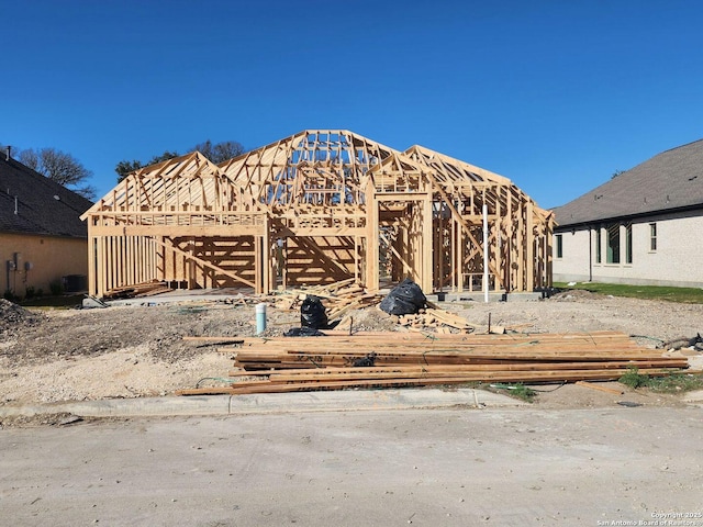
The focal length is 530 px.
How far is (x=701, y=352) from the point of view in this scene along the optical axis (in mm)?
8594

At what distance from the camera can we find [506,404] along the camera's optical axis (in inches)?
254

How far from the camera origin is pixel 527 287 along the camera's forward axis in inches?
718

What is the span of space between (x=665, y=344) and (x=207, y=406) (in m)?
7.61

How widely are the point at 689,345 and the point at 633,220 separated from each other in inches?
751

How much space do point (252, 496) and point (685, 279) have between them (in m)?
23.9

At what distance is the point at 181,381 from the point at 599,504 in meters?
5.52

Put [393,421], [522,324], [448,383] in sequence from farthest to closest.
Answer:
[522,324]
[448,383]
[393,421]

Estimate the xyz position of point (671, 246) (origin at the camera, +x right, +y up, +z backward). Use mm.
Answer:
(14181, 754, -23297)

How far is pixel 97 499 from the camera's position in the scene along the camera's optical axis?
4.03 m

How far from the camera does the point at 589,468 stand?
4.49 meters

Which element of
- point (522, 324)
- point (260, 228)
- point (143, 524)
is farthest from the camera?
point (260, 228)

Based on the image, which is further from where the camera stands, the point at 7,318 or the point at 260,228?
the point at 260,228

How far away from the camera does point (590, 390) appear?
22.6ft

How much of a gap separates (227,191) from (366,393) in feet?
48.3

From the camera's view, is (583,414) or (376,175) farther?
(376,175)

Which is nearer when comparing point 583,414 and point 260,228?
point 583,414

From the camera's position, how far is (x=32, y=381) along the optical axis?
7.54 metres

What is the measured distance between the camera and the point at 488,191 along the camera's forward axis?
19.0m

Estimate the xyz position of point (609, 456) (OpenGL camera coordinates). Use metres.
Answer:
(2.33, -1.75, -4.77)

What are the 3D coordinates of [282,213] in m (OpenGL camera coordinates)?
(-2.72, 1.98, -20.84)

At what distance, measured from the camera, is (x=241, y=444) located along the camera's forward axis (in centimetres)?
520

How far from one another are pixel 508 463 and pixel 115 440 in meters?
3.85
